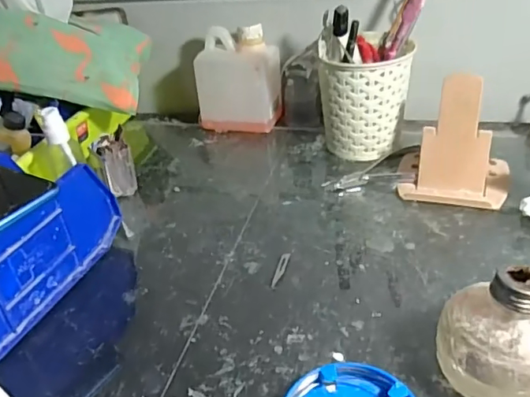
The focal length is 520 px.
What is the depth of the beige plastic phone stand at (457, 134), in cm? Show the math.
Endpoints: (453, 73), (453, 205)
True size: about 11.9 cm
Size in pixels = 205 - 73 = 132 px
Depth = focal length * true size / size in pixels = 520 * 11.9 / 132 = 46.9 cm
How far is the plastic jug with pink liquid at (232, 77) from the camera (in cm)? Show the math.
Endpoints: (239, 26), (238, 131)
True size: about 12.5 cm
Size in pixels = sqrt((239 - 238)^2 + (131 - 26)^2) = 105 px
Depth = focal length * true size / size in pixels = 520 * 12.5 / 105 = 61.9 cm
